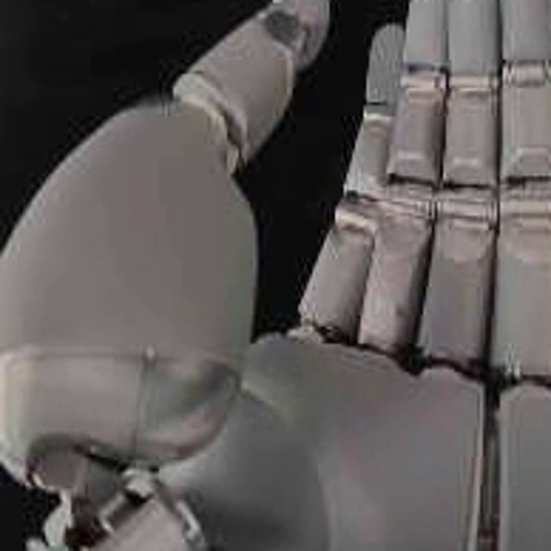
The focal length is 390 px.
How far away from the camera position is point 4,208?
753 mm

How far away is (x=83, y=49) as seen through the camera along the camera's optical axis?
31.51 inches

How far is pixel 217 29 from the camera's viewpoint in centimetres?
73.0

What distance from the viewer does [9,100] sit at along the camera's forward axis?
821 millimetres

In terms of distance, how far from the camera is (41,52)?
83.3 cm

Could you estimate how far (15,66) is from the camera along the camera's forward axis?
2.767 feet

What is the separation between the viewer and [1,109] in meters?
0.82

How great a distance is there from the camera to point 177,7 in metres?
0.77

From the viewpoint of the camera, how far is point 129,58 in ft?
2.52

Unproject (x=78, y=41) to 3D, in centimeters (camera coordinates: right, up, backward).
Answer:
(-50.5, 43.8, -81.2)
